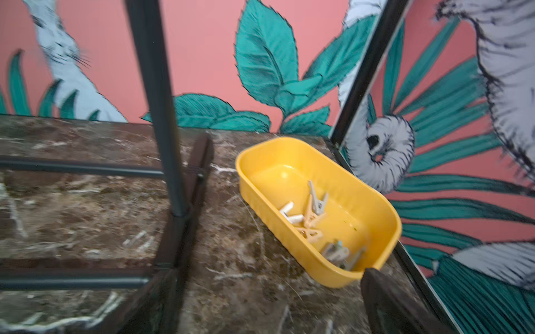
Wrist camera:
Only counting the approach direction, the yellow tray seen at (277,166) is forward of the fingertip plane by 11.7 in.
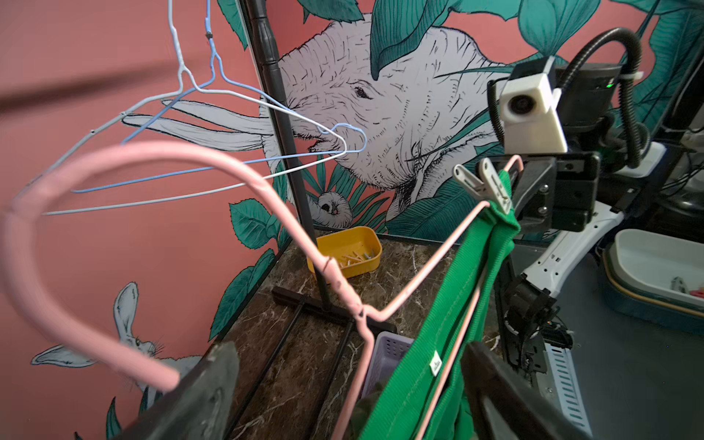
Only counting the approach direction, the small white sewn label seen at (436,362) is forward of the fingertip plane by 1.3 in.
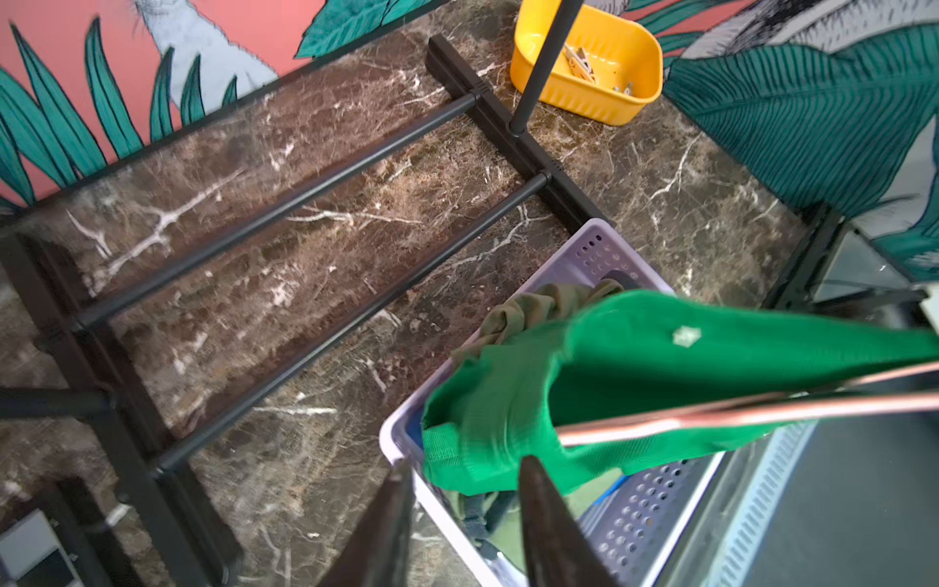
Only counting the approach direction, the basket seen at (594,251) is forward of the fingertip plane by 13.0 in.
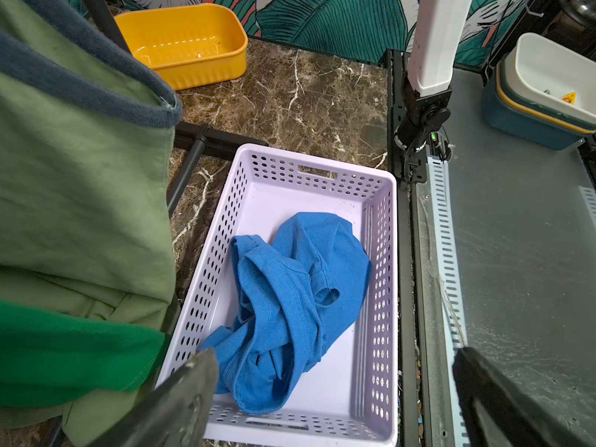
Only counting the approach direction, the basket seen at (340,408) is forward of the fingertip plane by 5.1 in.
